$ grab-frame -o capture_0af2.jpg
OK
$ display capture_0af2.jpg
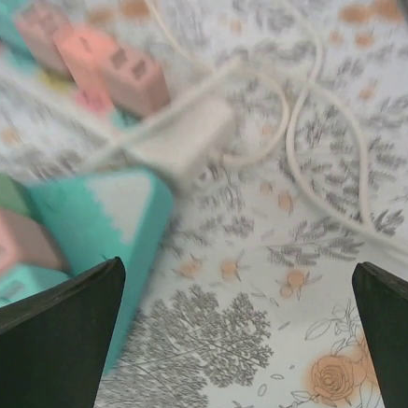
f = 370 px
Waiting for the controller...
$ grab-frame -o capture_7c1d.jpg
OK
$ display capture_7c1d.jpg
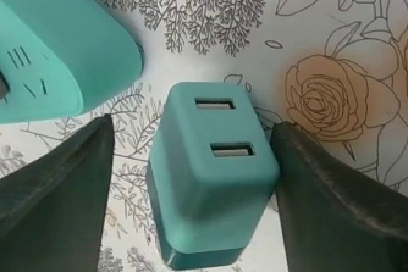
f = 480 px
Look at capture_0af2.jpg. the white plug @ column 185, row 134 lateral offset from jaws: 1.6 inches left
